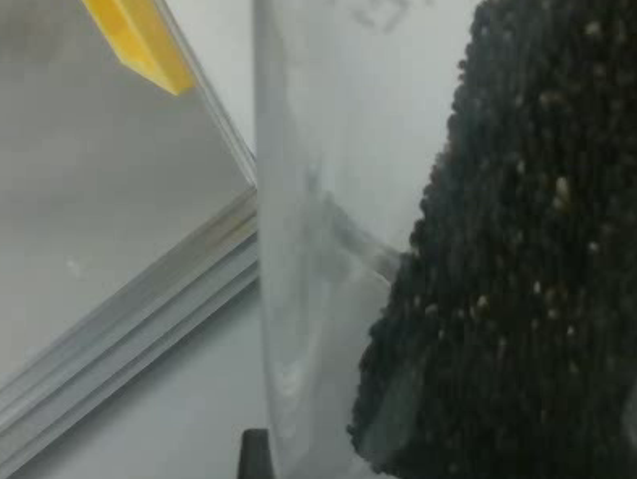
how far away is the point at [152, 214] from the camera in this shot
Use a full sentence.
Answer: Looking through the camera, the point at [152, 214] is about 112.7 cm away.
Let me check the distance from the point at [139, 245] to the point at [134, 406]. Use a full sentence.
Answer: The distance separating the point at [139, 245] and the point at [134, 406] is roughly 24.8 cm.
Tell me the distance between the camera and the point at [134, 406]. Use a full sentence.
Answer: The camera sees the point at [134, 406] at a depth of 90.1 cm.
Is the point at [210, 182] less than 160 cm away from where the picture was taken? Answer yes or no.
Answer: Yes
The point at [139, 245] — depth? Use a full sentence.
Answer: Along the camera's viewing axis, the point at [139, 245] is 109.5 cm out.
Not the pixel distance, the real one: how far is the point at [210, 182] from the point at [152, 214]? Use a full sentence.
Answer: The segment joining the point at [210, 182] and the point at [152, 214] has a length of 7.7 cm.
